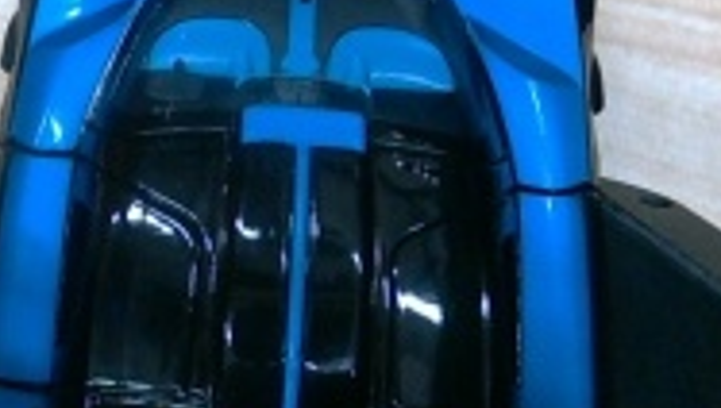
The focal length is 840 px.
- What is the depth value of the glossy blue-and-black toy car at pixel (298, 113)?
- Depth: 7.5 centimetres.
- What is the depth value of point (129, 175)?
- Depth: 7.5 centimetres.
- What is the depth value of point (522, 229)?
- Depth: 8.0 centimetres.
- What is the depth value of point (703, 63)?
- Depth: 12.8 centimetres.
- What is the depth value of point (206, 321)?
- Depth: 7.1 centimetres.
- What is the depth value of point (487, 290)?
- Depth: 8.0 centimetres.
